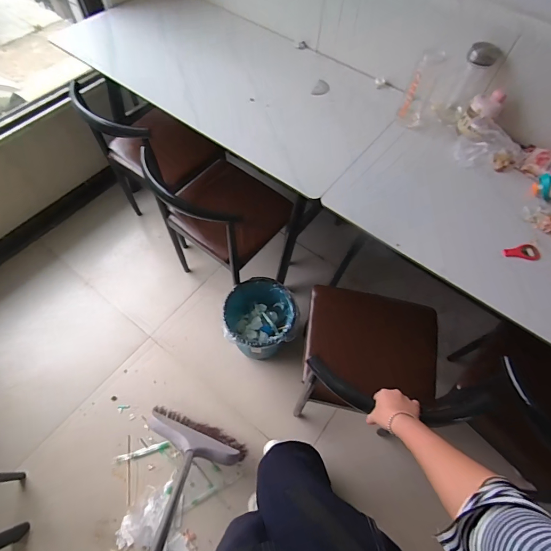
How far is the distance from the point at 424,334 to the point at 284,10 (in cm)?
119.6

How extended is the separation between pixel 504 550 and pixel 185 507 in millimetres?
1095

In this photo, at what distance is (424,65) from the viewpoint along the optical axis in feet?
2.947

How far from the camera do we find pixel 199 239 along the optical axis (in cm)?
120.1

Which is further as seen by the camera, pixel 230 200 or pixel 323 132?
pixel 230 200

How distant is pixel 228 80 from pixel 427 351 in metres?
1.055

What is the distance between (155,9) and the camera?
4.264ft

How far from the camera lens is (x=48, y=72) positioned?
6.879ft

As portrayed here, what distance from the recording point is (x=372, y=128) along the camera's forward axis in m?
1.017

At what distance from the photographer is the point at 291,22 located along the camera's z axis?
120.8 centimetres

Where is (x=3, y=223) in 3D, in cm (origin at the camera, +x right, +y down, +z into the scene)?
(-118.9, -23.0, 148.5)

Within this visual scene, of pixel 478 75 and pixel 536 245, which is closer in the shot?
pixel 536 245

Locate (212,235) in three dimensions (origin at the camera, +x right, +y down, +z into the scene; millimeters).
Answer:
(-220, -138, 1182)

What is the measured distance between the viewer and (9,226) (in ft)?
4.946

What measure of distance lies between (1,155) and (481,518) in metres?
1.770

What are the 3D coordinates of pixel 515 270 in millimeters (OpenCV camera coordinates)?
(620, -13, 876)

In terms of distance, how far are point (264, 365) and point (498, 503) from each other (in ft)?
3.330

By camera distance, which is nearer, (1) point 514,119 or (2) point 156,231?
(1) point 514,119

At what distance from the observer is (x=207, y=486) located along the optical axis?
116.1 cm

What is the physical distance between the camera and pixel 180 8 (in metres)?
1.318

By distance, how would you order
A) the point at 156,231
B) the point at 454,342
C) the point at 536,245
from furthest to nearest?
the point at 156,231 → the point at 454,342 → the point at 536,245

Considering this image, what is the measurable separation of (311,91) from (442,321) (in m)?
1.067

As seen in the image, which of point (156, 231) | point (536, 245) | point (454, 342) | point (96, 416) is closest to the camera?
point (536, 245)
